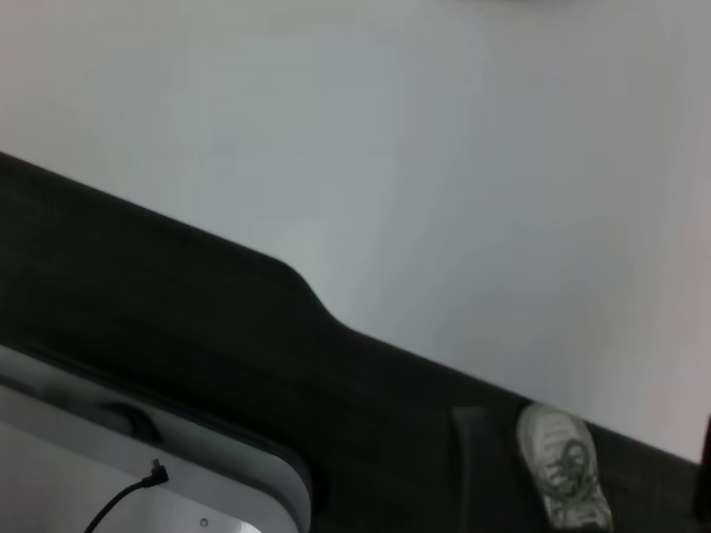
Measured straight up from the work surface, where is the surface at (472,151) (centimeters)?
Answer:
Its height is 0.0cm.
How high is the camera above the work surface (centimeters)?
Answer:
The camera is at 51.3cm.
